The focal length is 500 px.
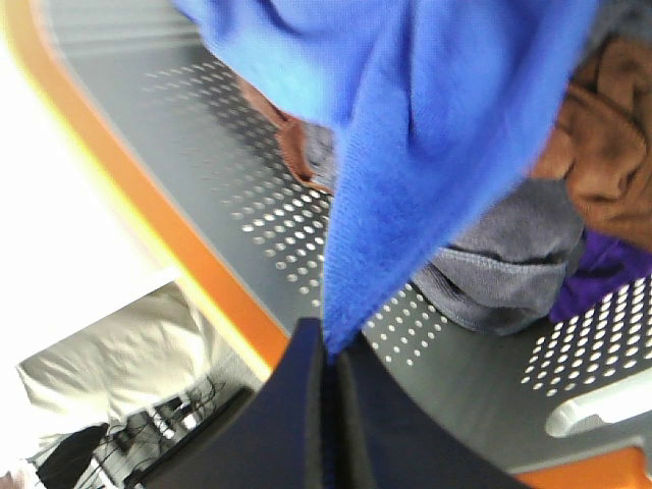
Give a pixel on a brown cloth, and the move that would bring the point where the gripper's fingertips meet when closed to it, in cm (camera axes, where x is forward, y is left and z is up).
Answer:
[611,153], offset (14.6, -15.1, 6.8)

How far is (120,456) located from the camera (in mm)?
2178

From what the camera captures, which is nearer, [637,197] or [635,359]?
[635,359]

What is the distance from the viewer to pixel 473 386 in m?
0.293

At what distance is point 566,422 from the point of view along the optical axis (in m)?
0.229

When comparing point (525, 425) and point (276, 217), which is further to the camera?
point (276, 217)

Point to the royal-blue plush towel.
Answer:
(428,142)

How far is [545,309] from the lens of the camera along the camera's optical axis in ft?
1.009

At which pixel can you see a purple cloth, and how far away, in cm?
(600, 275), 30.6 cm

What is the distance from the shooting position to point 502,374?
299 mm

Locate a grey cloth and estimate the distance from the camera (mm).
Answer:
(508, 265), 288 mm

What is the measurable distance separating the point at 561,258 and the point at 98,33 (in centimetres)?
31.5

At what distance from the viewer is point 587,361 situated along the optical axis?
0.854 ft

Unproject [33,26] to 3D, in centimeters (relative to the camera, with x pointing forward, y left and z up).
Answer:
(29.7, 17.0, 11.4)

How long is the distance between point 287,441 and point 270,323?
0.204 meters

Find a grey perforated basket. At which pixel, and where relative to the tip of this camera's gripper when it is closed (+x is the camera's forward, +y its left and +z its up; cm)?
(205,183), offset (19.1, 7.4, 5.6)

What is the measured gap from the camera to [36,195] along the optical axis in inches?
10.86

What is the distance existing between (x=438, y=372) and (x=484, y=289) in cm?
5.7

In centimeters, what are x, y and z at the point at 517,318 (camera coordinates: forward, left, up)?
(32.4, -12.4, -6.2)

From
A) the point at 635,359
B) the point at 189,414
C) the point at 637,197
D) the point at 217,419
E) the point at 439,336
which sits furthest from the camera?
the point at 189,414

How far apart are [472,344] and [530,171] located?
117 millimetres

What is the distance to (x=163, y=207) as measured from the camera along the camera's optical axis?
0.925ft
